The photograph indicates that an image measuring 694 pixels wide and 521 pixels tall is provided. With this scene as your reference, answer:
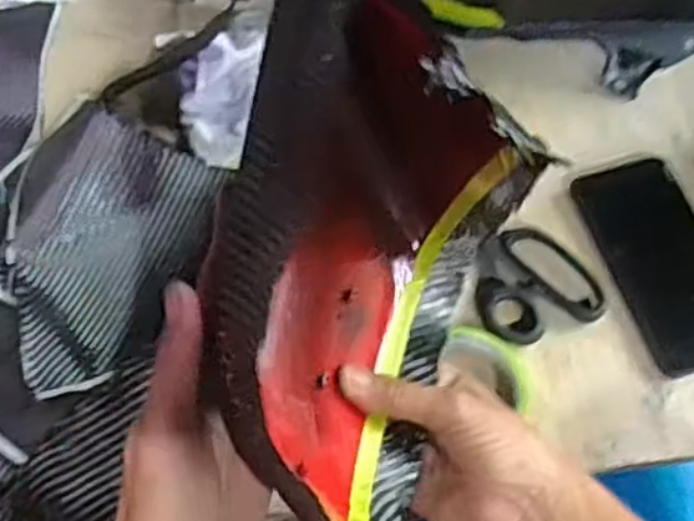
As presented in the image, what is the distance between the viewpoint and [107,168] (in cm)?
61.6

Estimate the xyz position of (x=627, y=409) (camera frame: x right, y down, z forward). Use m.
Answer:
(0.185, 0.098, 0.553)

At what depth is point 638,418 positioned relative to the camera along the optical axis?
0.55 m

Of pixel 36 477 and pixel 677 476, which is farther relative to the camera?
pixel 677 476

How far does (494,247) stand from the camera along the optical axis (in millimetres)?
612

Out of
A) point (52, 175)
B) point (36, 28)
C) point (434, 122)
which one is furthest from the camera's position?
point (36, 28)

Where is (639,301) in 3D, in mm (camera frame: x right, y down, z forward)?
(205, 29, 590)

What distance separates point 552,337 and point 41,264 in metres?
0.36

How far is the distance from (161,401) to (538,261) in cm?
35.4

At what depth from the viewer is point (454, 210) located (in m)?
0.44

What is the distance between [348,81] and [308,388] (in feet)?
0.49

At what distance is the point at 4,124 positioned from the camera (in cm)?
70.3

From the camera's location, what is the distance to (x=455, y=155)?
451 mm

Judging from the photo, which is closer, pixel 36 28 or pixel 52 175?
pixel 52 175

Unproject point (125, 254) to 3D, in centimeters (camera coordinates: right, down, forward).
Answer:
(-15.6, -0.3, 60.0)

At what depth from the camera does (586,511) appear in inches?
16.08

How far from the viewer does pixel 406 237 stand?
0.46 m

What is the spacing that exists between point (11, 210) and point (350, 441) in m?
0.35

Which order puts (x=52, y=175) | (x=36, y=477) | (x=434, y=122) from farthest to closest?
(x=52, y=175)
(x=36, y=477)
(x=434, y=122)

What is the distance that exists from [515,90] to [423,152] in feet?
0.83

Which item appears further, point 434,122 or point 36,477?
point 36,477

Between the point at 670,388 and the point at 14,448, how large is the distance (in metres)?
0.43

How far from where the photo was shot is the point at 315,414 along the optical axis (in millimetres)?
396
